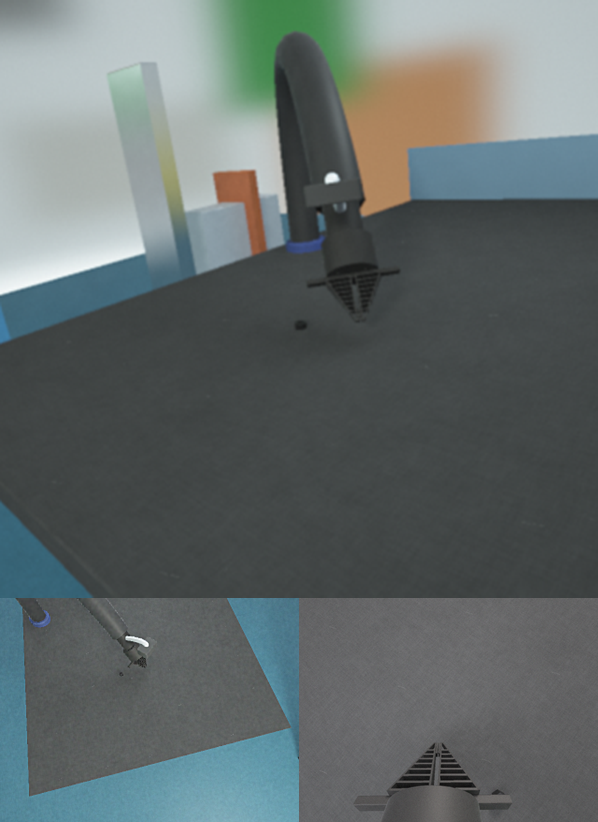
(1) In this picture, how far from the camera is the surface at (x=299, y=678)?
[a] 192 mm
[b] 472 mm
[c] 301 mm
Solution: a
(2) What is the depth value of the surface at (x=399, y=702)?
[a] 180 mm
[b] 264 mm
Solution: a
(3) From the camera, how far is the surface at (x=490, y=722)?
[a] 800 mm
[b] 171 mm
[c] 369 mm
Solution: b
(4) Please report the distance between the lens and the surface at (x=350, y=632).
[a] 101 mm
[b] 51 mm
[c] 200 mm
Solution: c
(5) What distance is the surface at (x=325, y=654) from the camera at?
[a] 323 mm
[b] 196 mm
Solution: b
